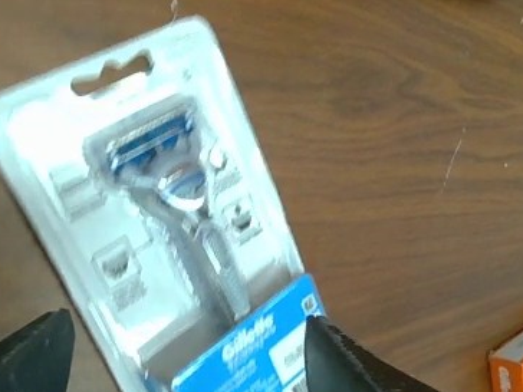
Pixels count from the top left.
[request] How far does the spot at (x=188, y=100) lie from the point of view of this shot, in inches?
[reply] 9.2 inches.
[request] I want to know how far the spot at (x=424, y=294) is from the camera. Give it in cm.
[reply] 33.6 centimetres.
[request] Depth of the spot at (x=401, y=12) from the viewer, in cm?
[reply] 32.0 centimetres.
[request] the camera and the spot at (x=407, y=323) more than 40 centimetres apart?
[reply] Nope.
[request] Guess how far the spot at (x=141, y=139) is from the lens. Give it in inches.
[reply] 8.5 inches.
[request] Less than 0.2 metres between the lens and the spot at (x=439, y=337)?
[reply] Nope.
